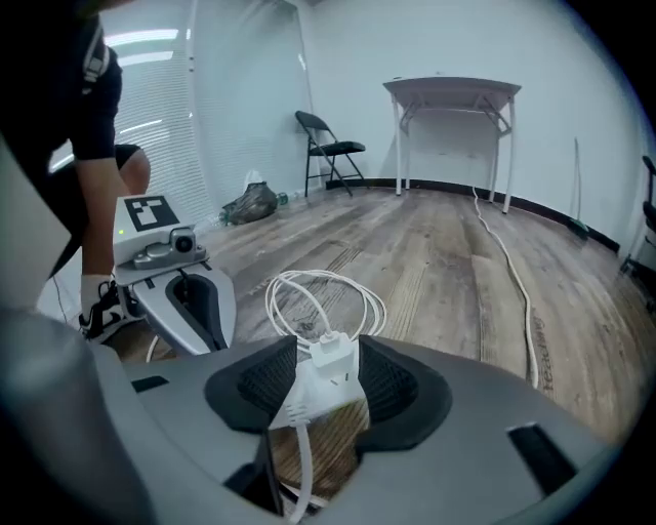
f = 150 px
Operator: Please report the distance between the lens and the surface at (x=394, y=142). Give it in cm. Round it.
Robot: Maybe 121 cm.
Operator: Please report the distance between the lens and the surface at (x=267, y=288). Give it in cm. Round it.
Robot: Maybe 32 cm.
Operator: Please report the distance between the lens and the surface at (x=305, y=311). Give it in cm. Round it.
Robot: Maybe 26 cm.
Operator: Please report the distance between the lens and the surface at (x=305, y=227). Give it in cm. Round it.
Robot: Maybe 63 cm.
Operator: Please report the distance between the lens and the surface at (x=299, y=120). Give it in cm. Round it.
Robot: Maybe 102 cm.
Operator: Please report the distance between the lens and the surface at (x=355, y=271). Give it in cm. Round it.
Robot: Maybe 34 cm.
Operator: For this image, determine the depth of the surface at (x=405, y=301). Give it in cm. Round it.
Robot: Roughly 25 cm.
